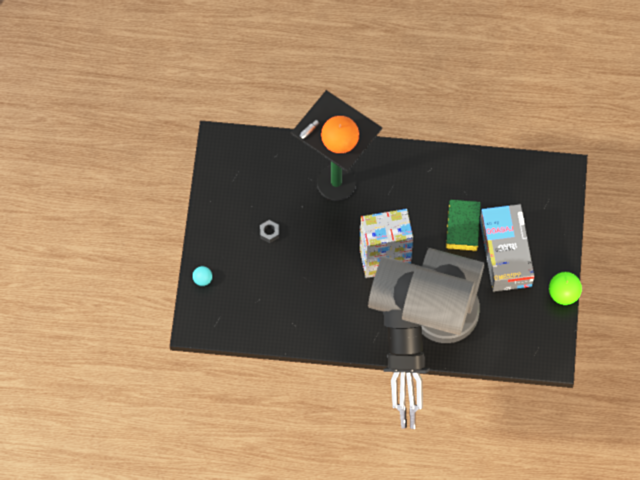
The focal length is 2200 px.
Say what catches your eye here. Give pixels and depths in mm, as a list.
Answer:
- sponge (463, 225): 4613 mm
- nut (267, 226): 4634 mm

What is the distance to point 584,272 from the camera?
554.5 cm

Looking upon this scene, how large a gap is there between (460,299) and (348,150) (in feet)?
1.412

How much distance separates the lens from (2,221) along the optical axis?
18.402ft

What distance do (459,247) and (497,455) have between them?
91.9 cm

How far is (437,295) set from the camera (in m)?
4.151

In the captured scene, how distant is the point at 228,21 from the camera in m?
5.825

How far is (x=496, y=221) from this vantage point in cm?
458.0

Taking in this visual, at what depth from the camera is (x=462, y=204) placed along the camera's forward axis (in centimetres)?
463.1

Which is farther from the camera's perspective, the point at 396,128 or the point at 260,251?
the point at 396,128

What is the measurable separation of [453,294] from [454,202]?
51.6 cm

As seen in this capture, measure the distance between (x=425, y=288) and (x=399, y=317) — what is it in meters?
0.164

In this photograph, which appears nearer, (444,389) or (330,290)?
(330,290)

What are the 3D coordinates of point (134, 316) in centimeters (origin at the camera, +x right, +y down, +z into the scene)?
(-46.5, 19.2, 550.8)

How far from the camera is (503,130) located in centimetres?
569.8

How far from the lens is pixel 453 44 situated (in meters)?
5.795

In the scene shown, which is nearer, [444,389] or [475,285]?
[475,285]

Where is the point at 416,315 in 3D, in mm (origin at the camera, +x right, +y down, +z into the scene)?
(183, 143, 4168)
